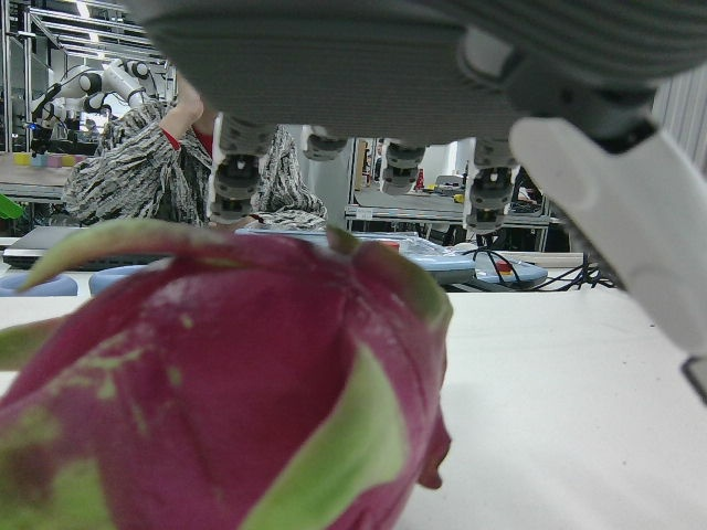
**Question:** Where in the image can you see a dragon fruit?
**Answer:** [222, 387]

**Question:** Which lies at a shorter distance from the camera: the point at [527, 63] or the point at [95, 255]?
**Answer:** the point at [527, 63]

